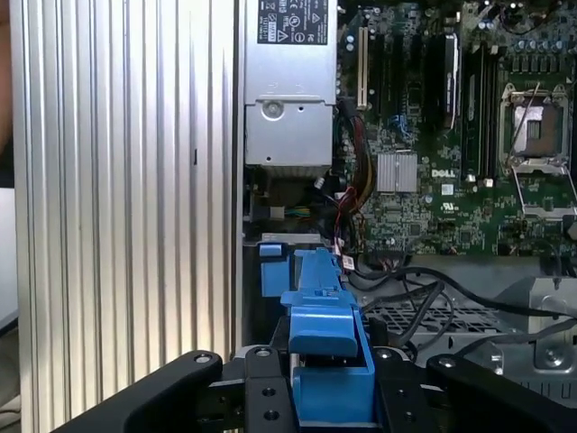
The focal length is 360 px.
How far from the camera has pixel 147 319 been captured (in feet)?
1.397

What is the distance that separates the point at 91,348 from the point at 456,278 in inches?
17.44

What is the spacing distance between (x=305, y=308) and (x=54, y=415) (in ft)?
1.530

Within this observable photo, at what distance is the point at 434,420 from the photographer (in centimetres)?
8.2

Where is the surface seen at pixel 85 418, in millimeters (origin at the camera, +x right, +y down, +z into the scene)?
(-48, 46, 83)

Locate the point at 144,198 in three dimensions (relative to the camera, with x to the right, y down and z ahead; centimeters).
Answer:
(-17.0, -2.8, 42.2)

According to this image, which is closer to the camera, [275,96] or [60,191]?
[275,96]

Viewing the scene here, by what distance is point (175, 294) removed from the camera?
0.422 metres

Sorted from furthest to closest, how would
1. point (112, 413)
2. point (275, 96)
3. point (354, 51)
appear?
point (354, 51), point (275, 96), point (112, 413)

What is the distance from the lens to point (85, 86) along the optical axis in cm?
41.5

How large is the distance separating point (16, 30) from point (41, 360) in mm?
396

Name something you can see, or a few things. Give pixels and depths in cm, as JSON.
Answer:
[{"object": "disk", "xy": [325, 335], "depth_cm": 11.2}, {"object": "power supply", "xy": [288, 118], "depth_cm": 25.5}]

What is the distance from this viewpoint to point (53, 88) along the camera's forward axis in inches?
16.38

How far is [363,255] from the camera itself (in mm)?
412

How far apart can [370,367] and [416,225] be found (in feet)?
1.052

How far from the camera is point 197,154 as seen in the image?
16.54 inches

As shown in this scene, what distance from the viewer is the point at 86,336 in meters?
0.424

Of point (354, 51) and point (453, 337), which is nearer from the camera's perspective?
point (453, 337)
